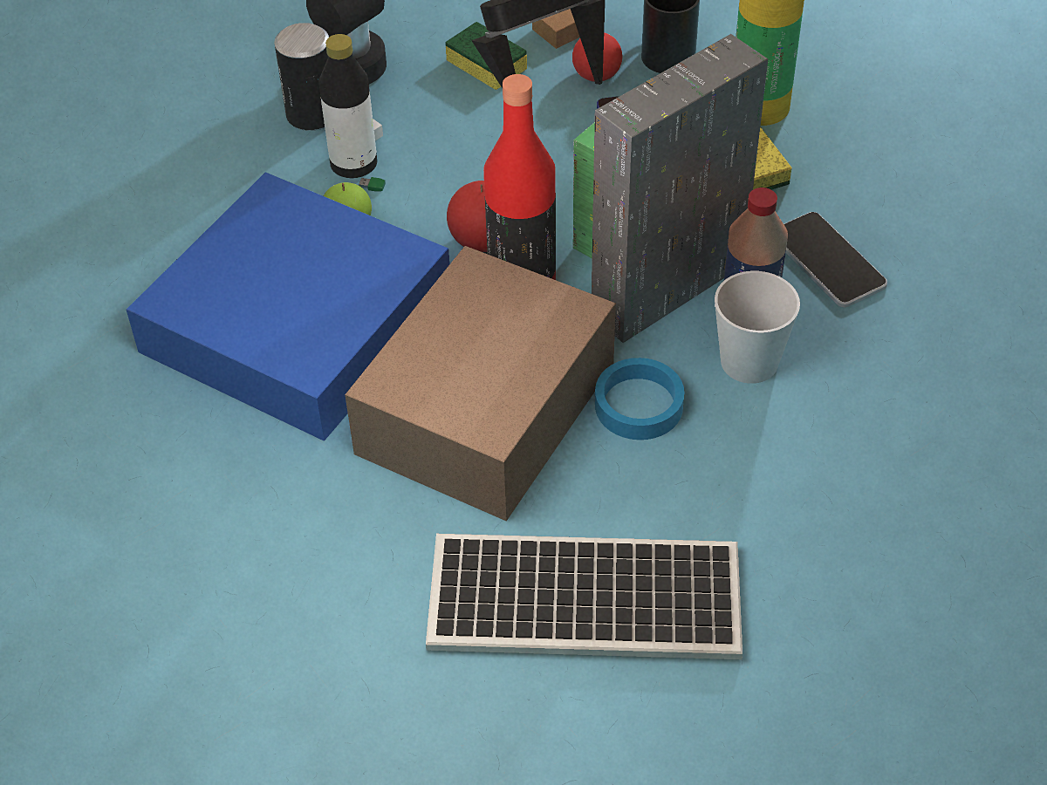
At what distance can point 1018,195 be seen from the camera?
2.010m

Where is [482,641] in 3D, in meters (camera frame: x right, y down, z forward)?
(-0.039, 0.237, 1.605)

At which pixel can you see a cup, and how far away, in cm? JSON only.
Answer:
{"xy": [755, 311], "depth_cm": 183.5}

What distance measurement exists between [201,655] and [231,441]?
0.862ft

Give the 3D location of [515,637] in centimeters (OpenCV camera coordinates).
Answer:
(-0.8, 23.4, 160.7)

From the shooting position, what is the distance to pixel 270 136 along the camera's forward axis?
6.898 feet

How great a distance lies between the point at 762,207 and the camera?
1754mm

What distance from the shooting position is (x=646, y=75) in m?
2.167

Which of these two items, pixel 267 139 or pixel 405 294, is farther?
pixel 267 139

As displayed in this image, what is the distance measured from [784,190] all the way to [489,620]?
70.4cm

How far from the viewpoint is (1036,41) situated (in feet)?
7.211

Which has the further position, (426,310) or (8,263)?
(8,263)

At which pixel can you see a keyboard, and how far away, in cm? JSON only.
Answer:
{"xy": [585, 597], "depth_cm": 163.2}

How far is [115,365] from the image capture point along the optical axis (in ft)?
6.102

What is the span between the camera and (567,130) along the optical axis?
2.100 meters

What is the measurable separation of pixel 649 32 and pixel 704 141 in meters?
0.452

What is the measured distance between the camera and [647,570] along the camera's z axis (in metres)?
1.650

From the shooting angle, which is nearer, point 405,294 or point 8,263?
point 405,294

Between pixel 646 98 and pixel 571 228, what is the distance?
1.091 feet
